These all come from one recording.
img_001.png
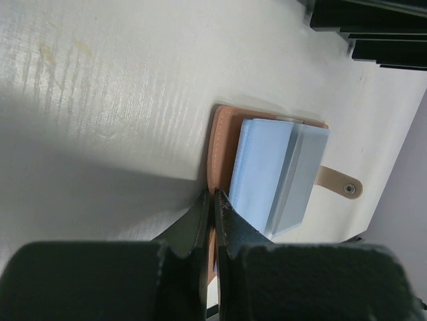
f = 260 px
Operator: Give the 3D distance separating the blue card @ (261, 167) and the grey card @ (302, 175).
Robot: 7.2 centimetres.
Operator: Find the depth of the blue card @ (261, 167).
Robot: 16.0 centimetres.
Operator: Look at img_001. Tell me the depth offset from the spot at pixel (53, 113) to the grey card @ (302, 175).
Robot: 13.7 centimetres.
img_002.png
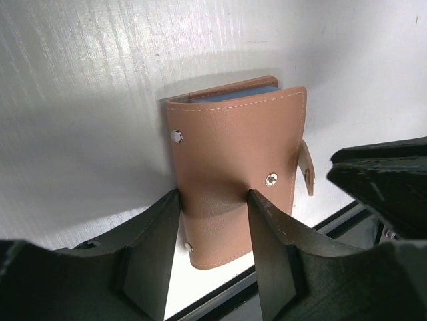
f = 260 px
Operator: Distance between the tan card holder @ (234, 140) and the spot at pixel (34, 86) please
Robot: 8.7 centimetres.
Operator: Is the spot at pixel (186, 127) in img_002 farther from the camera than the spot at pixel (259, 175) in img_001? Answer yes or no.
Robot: No.
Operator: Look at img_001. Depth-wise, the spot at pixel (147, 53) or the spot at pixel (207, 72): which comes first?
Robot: The spot at pixel (147, 53).
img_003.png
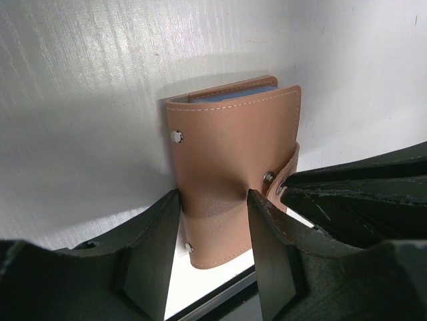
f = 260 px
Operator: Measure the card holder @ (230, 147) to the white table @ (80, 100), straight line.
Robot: 7.1 centimetres.
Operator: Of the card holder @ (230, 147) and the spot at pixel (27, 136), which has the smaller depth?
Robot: The spot at pixel (27, 136).
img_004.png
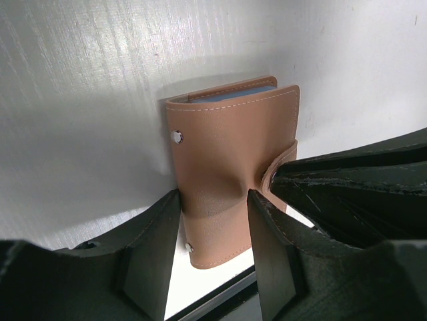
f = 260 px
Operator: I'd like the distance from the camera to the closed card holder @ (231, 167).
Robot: 13.9 centimetres.
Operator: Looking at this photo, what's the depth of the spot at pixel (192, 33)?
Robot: 12.2 centimetres.
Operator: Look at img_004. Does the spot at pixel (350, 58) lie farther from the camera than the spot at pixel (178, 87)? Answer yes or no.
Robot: Yes.
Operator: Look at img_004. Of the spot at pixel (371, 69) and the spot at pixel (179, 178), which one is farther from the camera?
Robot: The spot at pixel (371, 69).
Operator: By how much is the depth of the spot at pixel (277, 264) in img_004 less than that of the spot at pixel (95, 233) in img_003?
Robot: 5.5 centimetres.
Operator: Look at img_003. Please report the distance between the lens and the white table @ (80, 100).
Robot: 10.7 centimetres.
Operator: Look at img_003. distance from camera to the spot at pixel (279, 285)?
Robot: 7.9 centimetres.
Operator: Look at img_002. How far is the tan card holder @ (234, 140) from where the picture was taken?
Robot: 13.2 centimetres.
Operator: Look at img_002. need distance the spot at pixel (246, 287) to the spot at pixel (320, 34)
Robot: 21.6 centimetres.
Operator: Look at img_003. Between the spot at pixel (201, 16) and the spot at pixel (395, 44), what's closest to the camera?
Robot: The spot at pixel (201, 16).
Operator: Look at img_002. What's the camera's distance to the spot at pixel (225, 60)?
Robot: 13.6 centimetres.
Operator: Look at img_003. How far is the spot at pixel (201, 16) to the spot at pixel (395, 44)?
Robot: 17.9 centimetres.
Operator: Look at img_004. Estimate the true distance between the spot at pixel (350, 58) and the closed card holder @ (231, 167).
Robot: 13.0 centimetres.
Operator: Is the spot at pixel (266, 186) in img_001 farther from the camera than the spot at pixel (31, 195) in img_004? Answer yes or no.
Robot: Yes.
